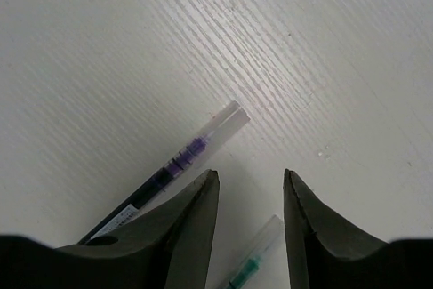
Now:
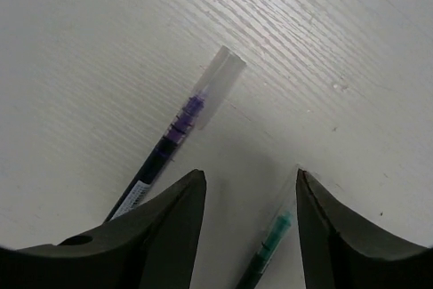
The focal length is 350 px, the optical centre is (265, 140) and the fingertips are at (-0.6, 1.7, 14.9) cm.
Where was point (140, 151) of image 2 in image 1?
[136, 177]
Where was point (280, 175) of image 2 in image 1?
[258, 222]
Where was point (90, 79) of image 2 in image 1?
[105, 102]
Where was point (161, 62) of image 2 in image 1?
[175, 102]
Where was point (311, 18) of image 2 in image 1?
[311, 93]
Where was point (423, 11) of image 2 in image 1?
[399, 107]
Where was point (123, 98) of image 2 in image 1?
[132, 125]
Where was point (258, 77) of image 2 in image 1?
[257, 133]
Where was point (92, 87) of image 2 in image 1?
[105, 109]
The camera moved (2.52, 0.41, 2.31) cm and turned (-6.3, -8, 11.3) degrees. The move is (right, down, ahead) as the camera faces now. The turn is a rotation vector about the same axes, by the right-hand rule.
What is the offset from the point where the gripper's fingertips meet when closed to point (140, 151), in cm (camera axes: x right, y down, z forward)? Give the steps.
In image 1: (136, 177)
Lens distortion: small
Corrected for the turn = (136, 177) rotated by (6.3, 8, -11.3) degrees = (195, 157)
Disparity in x = 195 − 140 = 55 px
Pixels from centre = 195 − 265 = -70 px
Depth = (focal length × move right − pixels from centre × move ahead) / disparity = (350 × 2.52 − (-70) × 2.31) / 55 = (882 − (-161.7)) / 55 = 1043.7 / 55 = 19.0 cm
Right of the camera = (x − centre x) × depth / focal length = (140 − 265) × 19.0 / 350 = -6.8 cm
Down from the camera = (y − centre y) × depth / focal length = (151 − 140) × 19.0 / 350 = 0.6 cm
From the fingertips = (right, down, depth) − fingertips = (-6.8, 0.6, 19.0) − (-0.6, 1.7, 14.9) = (-6.2, -1.1, 4.1) cm
Would closing now pinch that exact spot? no
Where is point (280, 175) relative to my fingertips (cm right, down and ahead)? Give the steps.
In image 1: (258, 222)
Lens distortion: small
Corrected for the turn = (258, 222) rotated by (6.3, 8, -11.3) degrees = (319, 178)
Disparity in x = 319 − 280 = 39 px
Pixels from centre = 319 − 265 = 54 px
Depth = (focal length × move right − pixels from centre × move ahead) / disparity = (350 × 2.52 − 54 × 2.31) / 39 = (882 − 124.74) / 39 = 757.26 / 39 = 19.4 cm
Right of the camera = (x − centre x) × depth / focal length = (280 − 265) × 19.4 / 350 = 0.8 cm
Down from the camera = (y − centre y) × depth / focal length = (175 − 140) × 19.4 / 350 = 1.9 cm
From the fingertips = (right, down, depth) − fingertips = (0.8, 1.9, 19.4) − (-0.6, 1.7, 14.9) = (1.4, 0.2, 4.5) cm
Would closing now pinch that exact spot? no
